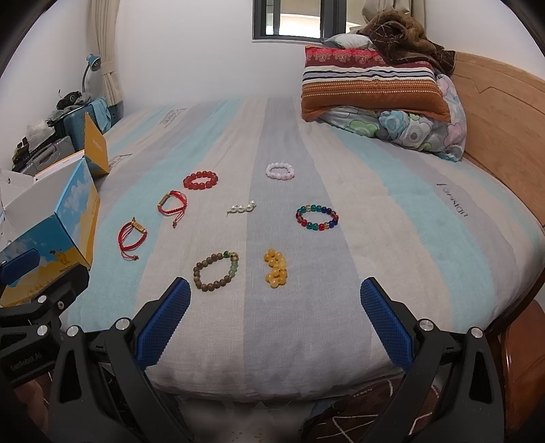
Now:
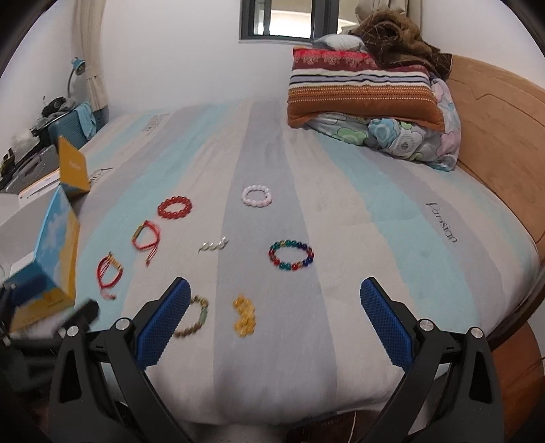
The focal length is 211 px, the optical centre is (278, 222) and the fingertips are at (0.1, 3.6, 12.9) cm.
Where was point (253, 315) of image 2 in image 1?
[285, 267]
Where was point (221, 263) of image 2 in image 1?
[250, 224]
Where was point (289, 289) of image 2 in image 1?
[317, 245]
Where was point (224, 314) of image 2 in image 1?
[255, 267]
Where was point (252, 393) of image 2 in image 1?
[286, 348]
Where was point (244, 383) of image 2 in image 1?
[277, 336]
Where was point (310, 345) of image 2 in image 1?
[343, 295]
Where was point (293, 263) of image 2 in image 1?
[320, 223]
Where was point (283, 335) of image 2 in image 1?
[315, 286]
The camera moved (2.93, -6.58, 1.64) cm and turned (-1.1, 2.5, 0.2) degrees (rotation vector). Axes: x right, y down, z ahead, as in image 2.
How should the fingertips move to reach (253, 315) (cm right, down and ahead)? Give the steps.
Match in image 1: (285, 267)
Lens distortion: too large to triangulate
Depth: about 24.5 cm
Right of the camera: about -3.1 cm
Down from the camera: about 11.7 cm
Offset = (right, down, depth) - fingertips = (-3.1, 11.7, 24.5) - (0.1, 3.6, 12.9) = (-3.2, 8.1, 11.6) cm
Would closing now pinch that exact spot? no
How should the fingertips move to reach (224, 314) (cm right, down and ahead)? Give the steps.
Match in image 1: (255, 267)
Lens distortion: too large to triangulate
Depth: about 24.5 cm
Right of the camera: about -6.9 cm
Down from the camera: about 11.8 cm
Offset = (right, down, depth) - fingertips = (-6.9, 11.8, 24.5) - (0.1, 3.6, 12.9) = (-7.0, 8.2, 11.6) cm
Would closing now pinch that exact spot? no
